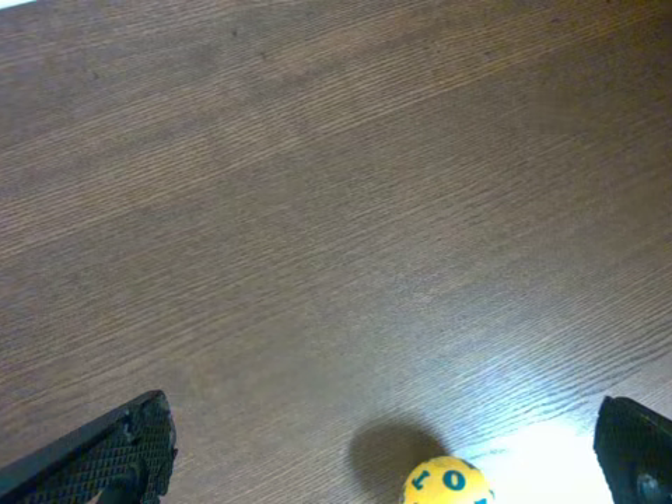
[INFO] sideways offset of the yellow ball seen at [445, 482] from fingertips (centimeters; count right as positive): 3.4
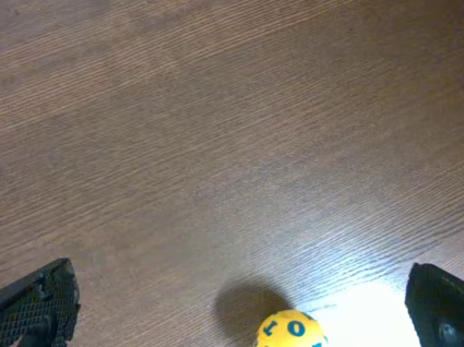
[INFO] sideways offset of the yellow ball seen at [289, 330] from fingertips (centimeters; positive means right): 3.4
